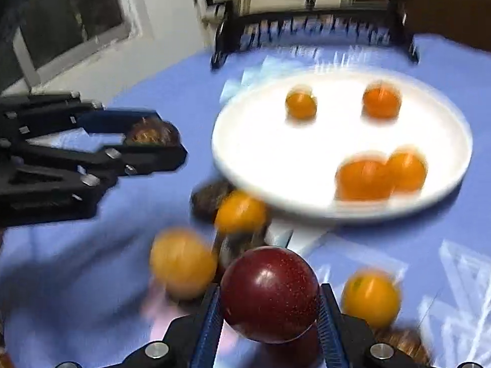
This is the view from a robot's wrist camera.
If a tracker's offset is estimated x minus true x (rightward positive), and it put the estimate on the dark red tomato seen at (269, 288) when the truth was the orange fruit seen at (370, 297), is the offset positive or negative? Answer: Negative.
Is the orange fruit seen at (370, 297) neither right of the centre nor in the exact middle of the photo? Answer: No.
